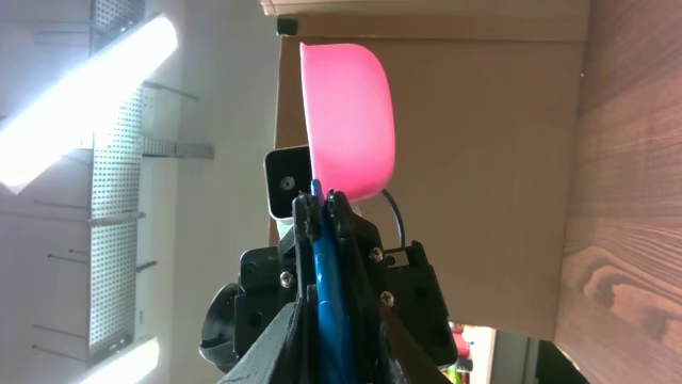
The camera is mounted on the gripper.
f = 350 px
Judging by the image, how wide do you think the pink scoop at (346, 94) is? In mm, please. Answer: I'd estimate 33 mm.
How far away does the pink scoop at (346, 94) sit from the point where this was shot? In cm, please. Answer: The depth is 12.9 cm.
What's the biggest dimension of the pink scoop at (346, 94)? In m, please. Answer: Probably 0.062 m.
